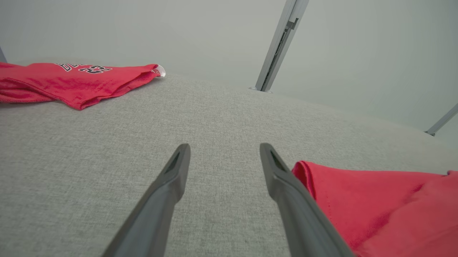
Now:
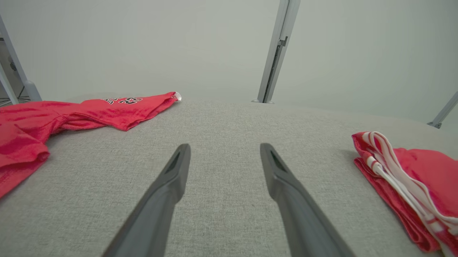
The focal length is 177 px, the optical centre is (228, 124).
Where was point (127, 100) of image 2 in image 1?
[91, 68]
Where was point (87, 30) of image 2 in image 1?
out of view
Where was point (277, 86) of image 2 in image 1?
[278, 74]
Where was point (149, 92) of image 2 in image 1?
[133, 64]
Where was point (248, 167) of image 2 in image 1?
[243, 179]
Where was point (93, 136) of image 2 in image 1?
[32, 113]
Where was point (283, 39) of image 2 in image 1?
[293, 21]
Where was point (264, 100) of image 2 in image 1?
[262, 89]
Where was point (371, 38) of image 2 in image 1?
[387, 33]
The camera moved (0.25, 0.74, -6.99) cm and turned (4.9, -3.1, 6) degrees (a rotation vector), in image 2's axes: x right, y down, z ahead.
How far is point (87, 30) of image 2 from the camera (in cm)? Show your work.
Match in image 1: out of view, so can't triangulate
Depth by eye ≈ 60.1 cm
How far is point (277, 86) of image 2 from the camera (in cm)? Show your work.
Match in image 1: (278, 74)
Lens distortion: small
Without the rotation = (278, 74) rotated by (-4.9, 3.1, -6) degrees = (283, 84)
Disparity in x = 283 - 277 = 6 px, too small to triangulate
Depth by eye ≈ 77.0 cm
